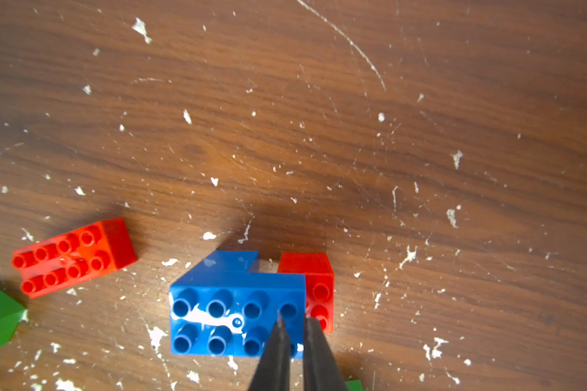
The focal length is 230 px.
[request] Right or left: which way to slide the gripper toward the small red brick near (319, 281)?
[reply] Right.
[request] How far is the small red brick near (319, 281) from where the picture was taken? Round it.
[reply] 12 centimeters.
